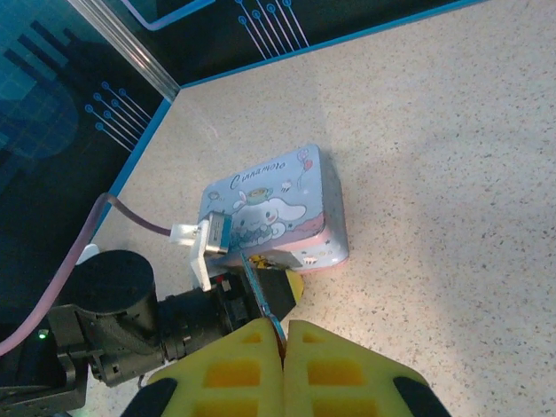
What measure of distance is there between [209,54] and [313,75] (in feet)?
1.06

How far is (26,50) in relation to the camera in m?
0.69

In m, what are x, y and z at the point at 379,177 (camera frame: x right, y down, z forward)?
(0.127, -0.038, 0.431)

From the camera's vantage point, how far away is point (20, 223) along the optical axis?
687mm

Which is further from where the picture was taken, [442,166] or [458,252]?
[442,166]

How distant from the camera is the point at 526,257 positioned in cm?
30.4

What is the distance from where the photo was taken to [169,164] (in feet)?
2.38

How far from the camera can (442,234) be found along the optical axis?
353mm

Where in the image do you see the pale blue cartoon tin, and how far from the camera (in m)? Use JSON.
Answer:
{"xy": [275, 206], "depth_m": 0.379}

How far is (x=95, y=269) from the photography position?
0.25 m

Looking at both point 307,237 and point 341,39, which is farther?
point 341,39

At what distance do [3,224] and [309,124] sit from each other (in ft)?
2.01

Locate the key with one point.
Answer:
(260,296)

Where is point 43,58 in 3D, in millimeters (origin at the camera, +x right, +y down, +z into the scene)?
(-487, -311, 715)

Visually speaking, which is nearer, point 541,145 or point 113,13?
point 541,145

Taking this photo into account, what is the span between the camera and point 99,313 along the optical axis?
0.751 ft

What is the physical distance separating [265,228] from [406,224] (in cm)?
15.4

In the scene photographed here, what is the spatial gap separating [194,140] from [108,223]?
0.825 ft

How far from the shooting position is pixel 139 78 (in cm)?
89.1
